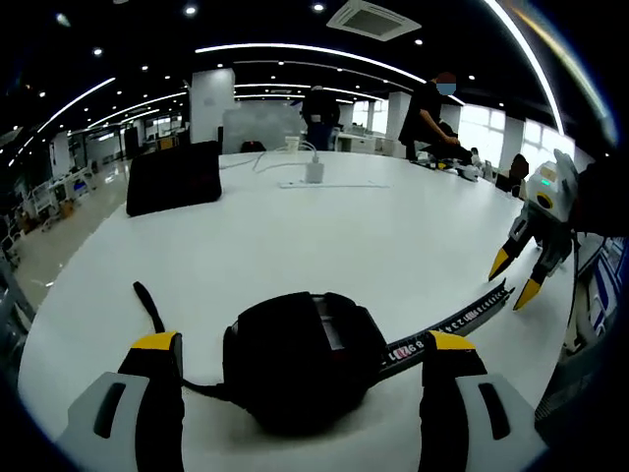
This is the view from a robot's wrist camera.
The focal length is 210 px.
Q: Can you tell how far the point at (237, 195) is from the camera?
1. 8 inches 2. 17 inches
A: 2. 17 inches
Q: How far from the camera would you say the point at (221, 98) is?
1. 121 inches 2. 557 inches 3. 1196 inches 4. 259 inches
A: 1. 121 inches
Q: The point at (221, 98) to the point at (374, 89), how far?
1. 115 inches 2. 181 inches
A: 2. 181 inches
Q: Measure the point at (220, 359) to the point at (230, 244), straight line.
1. 16 inches 2. 10 inches 3. 4 inches 4. 7 inches
A: 4. 7 inches
Q: What distance is the point at (230, 244) from the camera at?
1. 11 inches 2. 7 inches
A: 1. 11 inches
Q: How far is it from the point at (237, 195) over to the point at (233, 288)?
1. 6 inches 2. 23 inches 3. 3 inches 4. 12 inches
A: 4. 12 inches
Q: What's the distance to the point at (374, 89) from the camera position?
1. 197 inches 2. 100 inches
A: 1. 197 inches
